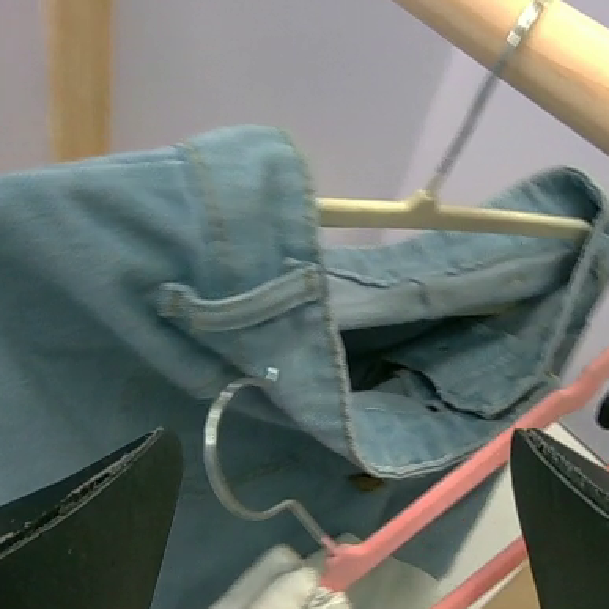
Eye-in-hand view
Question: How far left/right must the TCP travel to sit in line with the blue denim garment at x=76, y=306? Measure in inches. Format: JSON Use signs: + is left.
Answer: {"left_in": 3}

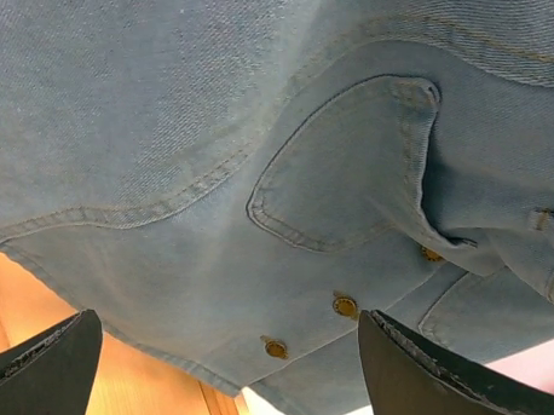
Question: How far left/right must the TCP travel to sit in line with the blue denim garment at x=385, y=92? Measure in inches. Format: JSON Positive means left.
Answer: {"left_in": -2}

